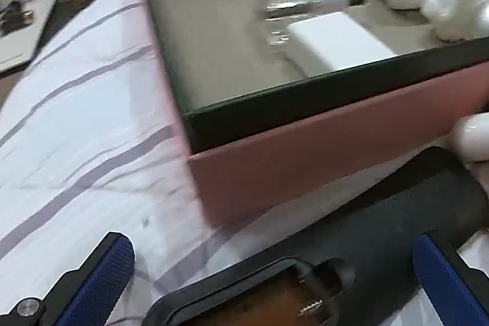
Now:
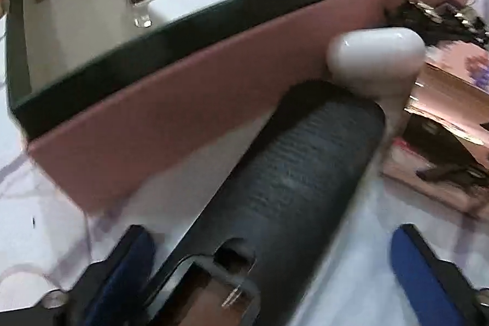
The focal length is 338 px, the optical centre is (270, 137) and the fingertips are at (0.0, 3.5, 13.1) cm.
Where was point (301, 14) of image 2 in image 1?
[442, 80]
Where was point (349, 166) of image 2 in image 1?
[459, 222]
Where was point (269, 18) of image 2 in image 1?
[419, 80]
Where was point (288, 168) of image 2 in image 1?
[404, 216]
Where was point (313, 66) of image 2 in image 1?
[441, 124]
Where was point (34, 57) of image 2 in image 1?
[172, 54]
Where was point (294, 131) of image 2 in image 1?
[416, 189]
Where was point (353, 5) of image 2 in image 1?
[483, 75]
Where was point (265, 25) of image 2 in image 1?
[415, 86]
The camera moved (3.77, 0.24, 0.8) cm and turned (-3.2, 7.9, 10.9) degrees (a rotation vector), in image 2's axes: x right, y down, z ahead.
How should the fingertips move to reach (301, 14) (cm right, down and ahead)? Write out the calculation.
Same point in image 1: (442, 80)
Lens distortion: too large to triangulate
Depth by eye ~ 11.9 cm
Right of the camera ~ 1.1 cm
Down from the camera ~ -4.6 cm
Offset = (right, down, depth) - fingertips = (1.1, -4.6, 11.9) - (0.0, 3.5, 13.1) = (1.1, -8.1, -1.2) cm
Between the fingers? no
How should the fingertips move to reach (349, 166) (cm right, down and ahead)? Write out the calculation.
Same point in image 1: (459, 222)
Lens distortion: too large to triangulate
Depth by eye ~ 11.7 cm
Right of the camera = (x - centre x) * depth / focal length = (349 - 270) * 11.7 / 338 = 2.7 cm
Down from the camera = (y - centre y) * depth / focal length = (166 - 137) * 11.7 / 338 = 1.0 cm
Offset = (right, down, depth) - fingertips = (2.7, 1.0, 11.7) - (0.0, 3.5, 13.1) = (2.7, -2.5, -1.4) cm
Between the fingers? no
